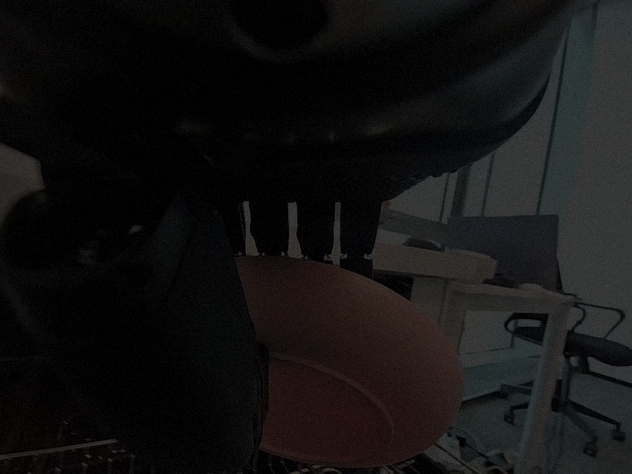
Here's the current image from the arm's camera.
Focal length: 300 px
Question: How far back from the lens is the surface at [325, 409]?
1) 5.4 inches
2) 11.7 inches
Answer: 1)

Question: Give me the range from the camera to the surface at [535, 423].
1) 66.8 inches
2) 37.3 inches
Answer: 2)

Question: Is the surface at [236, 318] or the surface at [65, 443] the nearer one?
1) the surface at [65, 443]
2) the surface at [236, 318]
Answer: 2)

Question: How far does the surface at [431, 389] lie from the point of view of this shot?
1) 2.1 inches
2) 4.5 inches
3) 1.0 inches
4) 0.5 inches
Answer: 2)

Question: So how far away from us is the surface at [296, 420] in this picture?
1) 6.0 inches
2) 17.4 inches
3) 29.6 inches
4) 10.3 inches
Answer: 1)

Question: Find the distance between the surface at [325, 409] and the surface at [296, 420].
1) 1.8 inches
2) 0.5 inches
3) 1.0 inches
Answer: 3)

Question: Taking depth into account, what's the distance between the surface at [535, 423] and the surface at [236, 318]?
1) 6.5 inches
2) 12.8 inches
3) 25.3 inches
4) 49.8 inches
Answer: 4)

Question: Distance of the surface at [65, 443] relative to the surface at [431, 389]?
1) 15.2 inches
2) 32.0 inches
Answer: 1)

